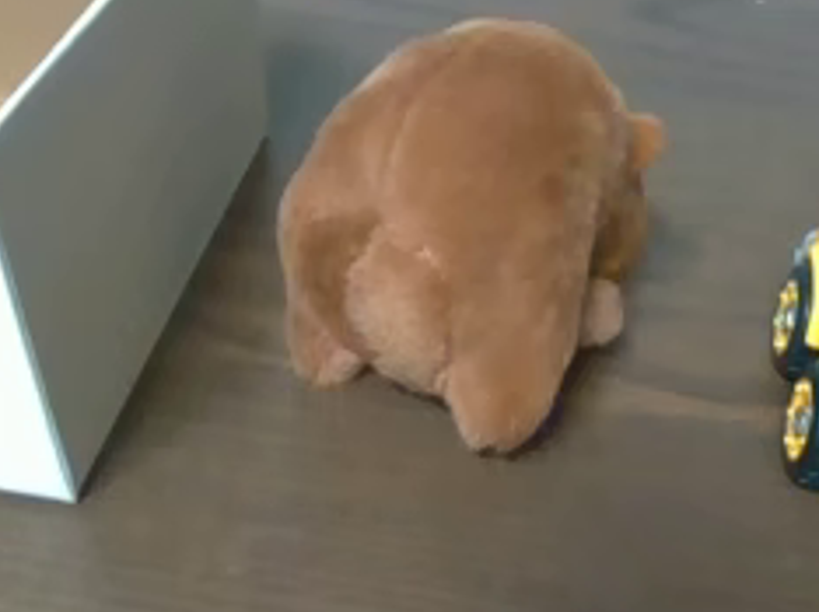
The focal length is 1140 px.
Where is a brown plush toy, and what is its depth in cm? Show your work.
Position in the image: (463, 204)
Opposite edges: (404, 382), (547, 28)
Size in the image = √((547 − 404)² + (382 − 28)²) = 382 px
Physical size ≈ 9.8 cm
Depth = focal length × physical size / size in the image = 1140 × 9.8 / 382 = 29.2 cm
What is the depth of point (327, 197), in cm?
28.5
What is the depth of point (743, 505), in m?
0.301
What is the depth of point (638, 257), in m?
0.373
